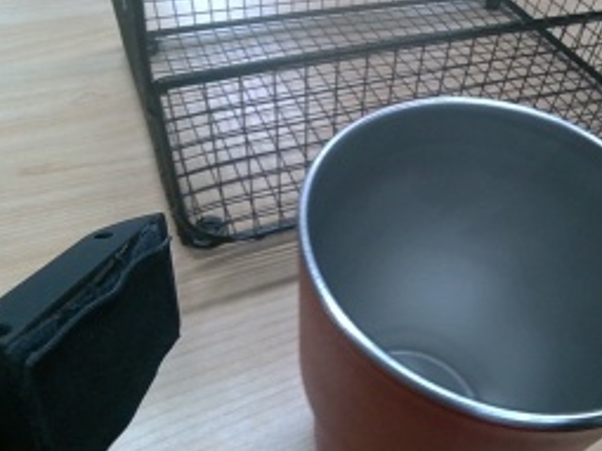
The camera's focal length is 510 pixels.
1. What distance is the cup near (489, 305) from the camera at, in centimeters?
approx. 17cm
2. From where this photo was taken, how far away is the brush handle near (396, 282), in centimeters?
No brush handle in view, so I can't say.
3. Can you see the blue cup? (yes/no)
no
